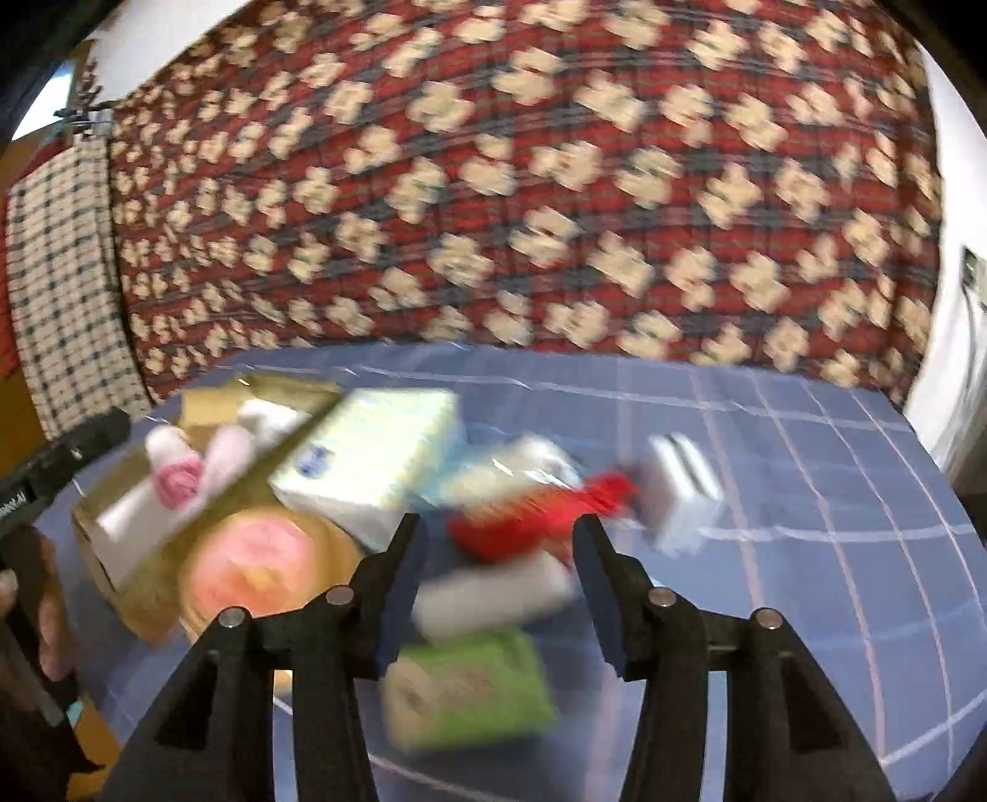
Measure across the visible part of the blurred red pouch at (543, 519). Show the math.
Real size ≈ 3.5 cm
Edge pixels: (537, 489), (551, 552)
Apparent size = √((551 − 537)² + (552 − 489)²) = 65 px
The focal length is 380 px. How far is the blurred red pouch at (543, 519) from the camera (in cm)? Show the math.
Distance from the camera = focal length × real size ÷ apparent size = 380 × 3.5 ÷ 65 = 20.5 cm
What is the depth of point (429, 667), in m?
0.141
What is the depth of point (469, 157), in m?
0.362
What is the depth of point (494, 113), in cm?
32.3
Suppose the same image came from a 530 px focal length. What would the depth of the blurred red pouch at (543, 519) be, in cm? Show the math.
Distance from the camera = focal length × real size ÷ apparent size = 530 × 3.5 ÷ 65 = 28.5 cm
